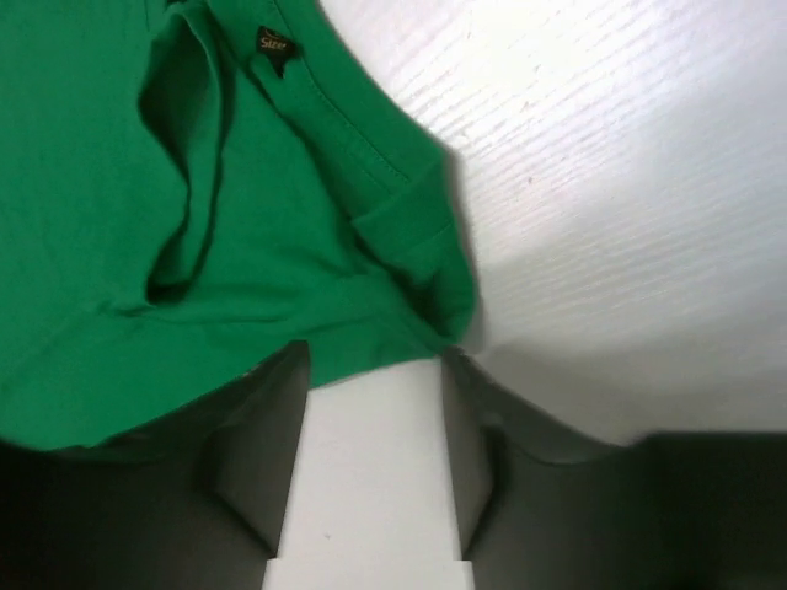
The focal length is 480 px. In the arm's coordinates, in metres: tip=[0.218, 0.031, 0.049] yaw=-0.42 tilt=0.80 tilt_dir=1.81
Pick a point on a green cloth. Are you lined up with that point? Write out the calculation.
Green cloth: pixel (209, 209)
Where the gripper would land if it went straight down: (412, 334)
Offset right in the image ≈ -0.104 m
Offset up in the image ≈ 0.038 m
Image right, in the arm's axes = (cos(yaw), sin(yaw)) = (cos(-0.42), sin(-0.42)) = (0.913, -0.408)
Image up, in the arm's axes = (-sin(yaw), cos(yaw)) = (0.408, 0.913)
Move = offset right × image right + offset up × image up = -0.104 × (0.913, -0.408) + 0.038 × (0.408, 0.913) = (-0.079, 0.077) m
New position = tip + move = (0.218, 0.031) + (-0.079, 0.077) = (0.139, 0.108) m
Distance to move = √((-0.079)² + 0.077²) = 0.110 m
Lined up (within 0.02 m)? 0.110 ≥ 0.02, so no
